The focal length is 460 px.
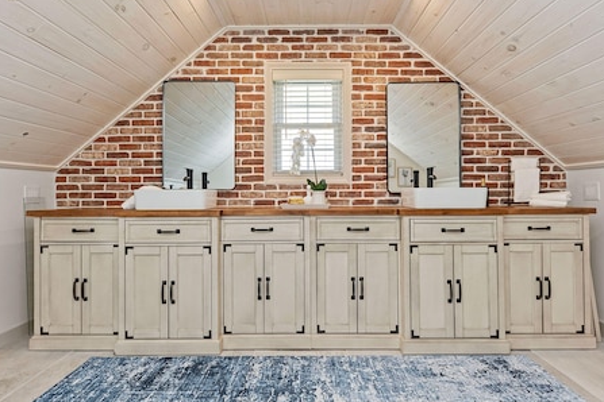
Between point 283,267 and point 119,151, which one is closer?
point 283,267

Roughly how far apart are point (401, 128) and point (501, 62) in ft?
3.16

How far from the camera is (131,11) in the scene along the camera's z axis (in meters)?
2.70

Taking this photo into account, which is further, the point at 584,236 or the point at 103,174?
the point at 103,174

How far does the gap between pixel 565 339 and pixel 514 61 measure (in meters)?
1.93

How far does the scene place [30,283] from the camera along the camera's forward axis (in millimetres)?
3610

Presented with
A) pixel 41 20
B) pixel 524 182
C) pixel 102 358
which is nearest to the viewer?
pixel 41 20

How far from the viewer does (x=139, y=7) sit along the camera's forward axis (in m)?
2.72

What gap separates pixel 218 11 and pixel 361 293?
92.4 inches

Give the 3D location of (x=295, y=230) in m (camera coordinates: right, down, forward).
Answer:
(-0.05, 0.20, 3.23)

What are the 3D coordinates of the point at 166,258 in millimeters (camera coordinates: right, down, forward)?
(-923, 390, 3185)

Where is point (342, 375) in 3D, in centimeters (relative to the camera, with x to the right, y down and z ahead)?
(24, 104, 278)

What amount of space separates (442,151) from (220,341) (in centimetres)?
230

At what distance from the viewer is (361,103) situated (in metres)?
3.84

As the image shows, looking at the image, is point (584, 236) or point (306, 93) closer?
point (584, 236)

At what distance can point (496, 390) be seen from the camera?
8.39 feet

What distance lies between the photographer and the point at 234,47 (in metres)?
3.84

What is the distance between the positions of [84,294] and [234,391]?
4.54ft

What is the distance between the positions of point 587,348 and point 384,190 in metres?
1.81

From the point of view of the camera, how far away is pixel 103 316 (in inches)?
128

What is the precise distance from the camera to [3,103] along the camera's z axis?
8.65ft

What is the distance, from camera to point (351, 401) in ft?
8.03

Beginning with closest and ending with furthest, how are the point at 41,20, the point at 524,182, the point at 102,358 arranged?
the point at 41,20
the point at 102,358
the point at 524,182
